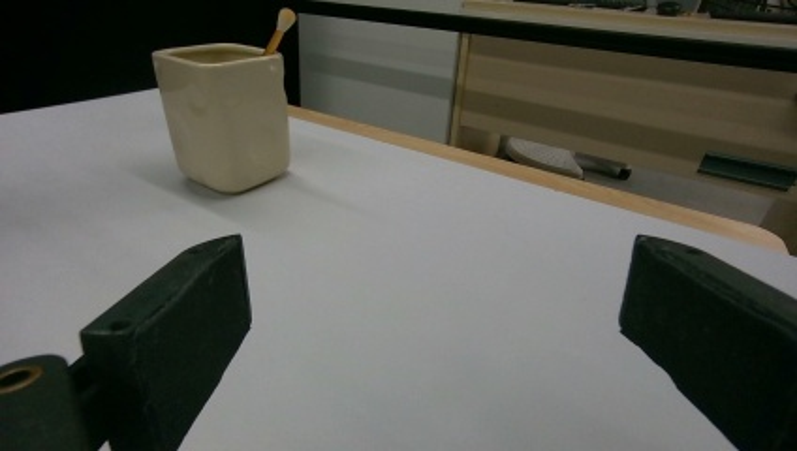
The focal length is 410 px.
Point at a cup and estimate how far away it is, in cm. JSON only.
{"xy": [220, 81], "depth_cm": 29.5}
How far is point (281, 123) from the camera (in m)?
0.352
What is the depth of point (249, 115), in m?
0.322
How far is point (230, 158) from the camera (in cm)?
32.6
